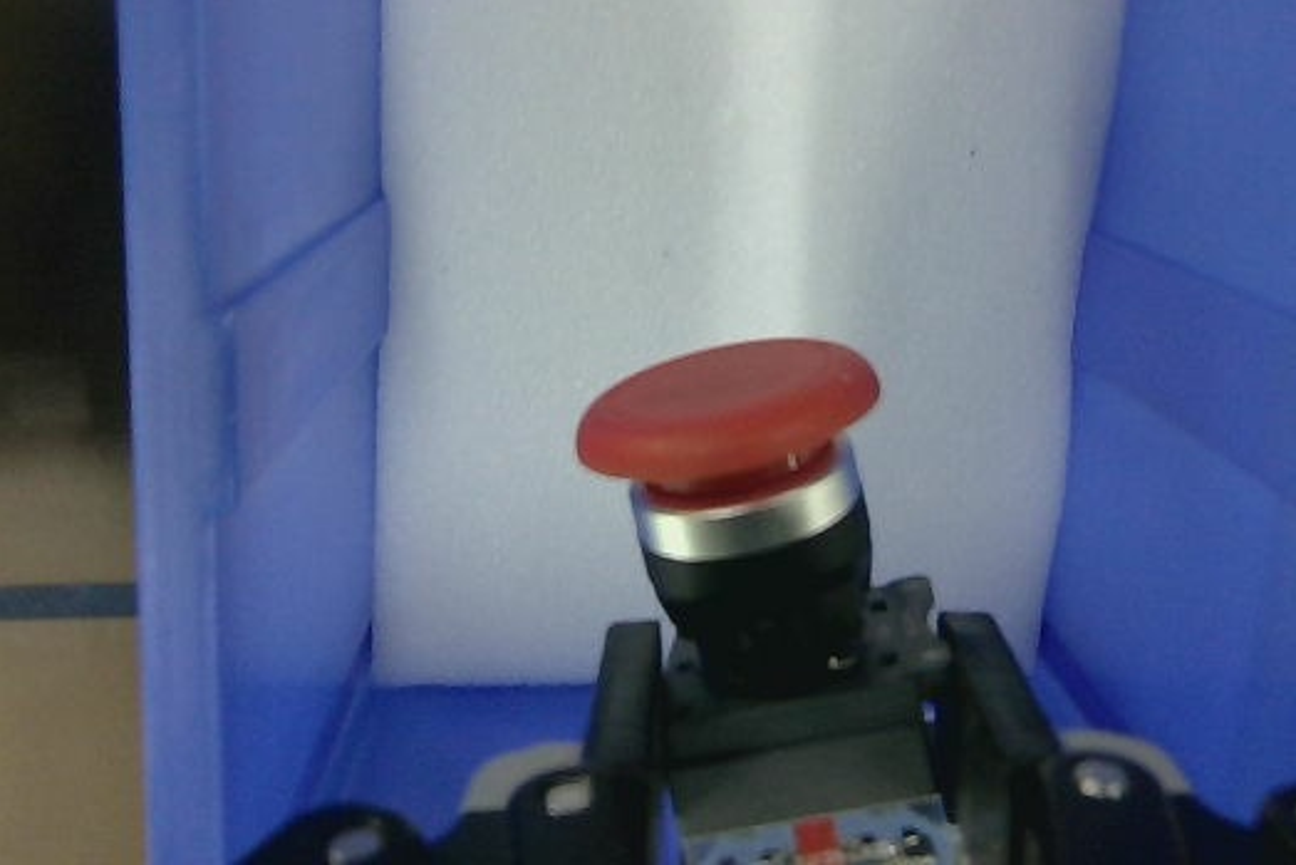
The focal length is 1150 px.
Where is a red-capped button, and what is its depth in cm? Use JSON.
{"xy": [712, 417], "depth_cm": 13.9}
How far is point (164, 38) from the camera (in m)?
0.155
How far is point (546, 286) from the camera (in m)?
0.277
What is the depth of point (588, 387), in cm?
28.3
